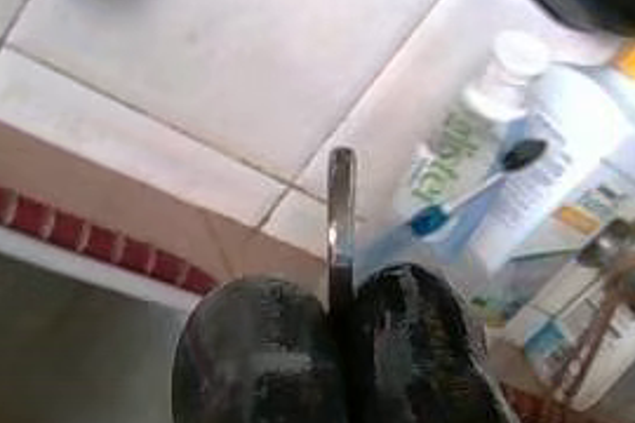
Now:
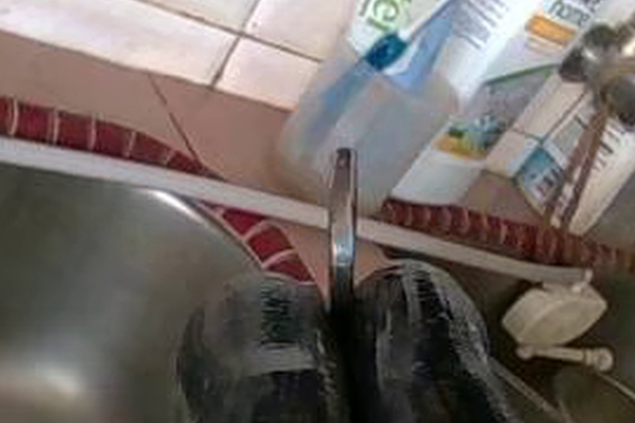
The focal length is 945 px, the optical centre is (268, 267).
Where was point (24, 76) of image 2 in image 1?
[96, 199]
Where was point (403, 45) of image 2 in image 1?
[444, 218]
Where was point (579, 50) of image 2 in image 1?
[597, 239]
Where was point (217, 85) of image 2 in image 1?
[262, 229]
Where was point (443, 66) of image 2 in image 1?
[477, 241]
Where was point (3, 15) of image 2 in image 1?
[83, 142]
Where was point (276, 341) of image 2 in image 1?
on the gripper
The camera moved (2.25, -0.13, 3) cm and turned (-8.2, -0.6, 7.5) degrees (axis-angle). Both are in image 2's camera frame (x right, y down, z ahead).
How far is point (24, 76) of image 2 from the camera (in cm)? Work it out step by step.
In image 1: (96, 199)
Lens distortion: small
Corrected for the turn = (96, 199) rotated by (8.2, 0.6, -7.5) degrees = (87, 84)
Shift in x = 87 - 24 = 63 px
Pixels from centre = 87 - 268 = -181 px
Depth = (focal length * move right - pixels from centre * move ahead) / shift = (945 * 2.25 - (-181) * 3) / 63 = (2126.25 - (-543)) / 63 = 2669.25 / 63 = 42.4 cm
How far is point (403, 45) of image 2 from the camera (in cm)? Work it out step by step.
In image 1: (444, 218)
Lens distortion: small
Corrected for the turn = (444, 218) rotated by (8.2, 0.6, -7.5) degrees = (441, 57)
Shift in x = 441 - 403 = 38 px
Pixels from centre = 441 - 268 = 173 px
Depth = (focal length * move right - pixels from centre * move ahead) / shift = (945 * 2.25 - 173 * 3) / 38 = (2126.25 - 519) / 38 = 1607.25 / 38 = 42.3 cm
